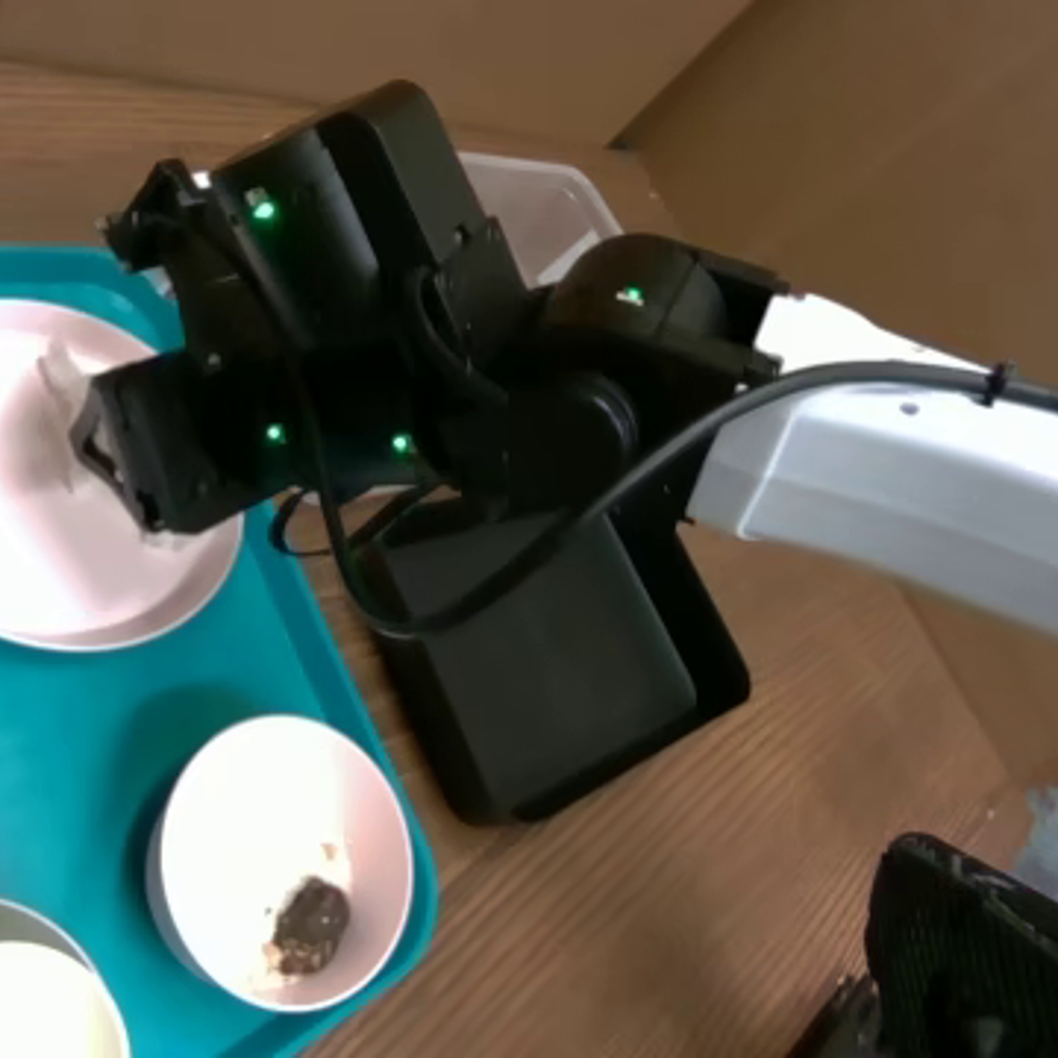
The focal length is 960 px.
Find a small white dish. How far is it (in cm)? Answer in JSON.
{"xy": [280, 812], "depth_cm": 44.3}
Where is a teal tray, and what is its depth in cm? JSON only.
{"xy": [13, 739], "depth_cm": 40.2}
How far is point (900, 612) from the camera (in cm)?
94.7
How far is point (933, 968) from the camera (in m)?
0.085
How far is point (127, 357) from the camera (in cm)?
50.6
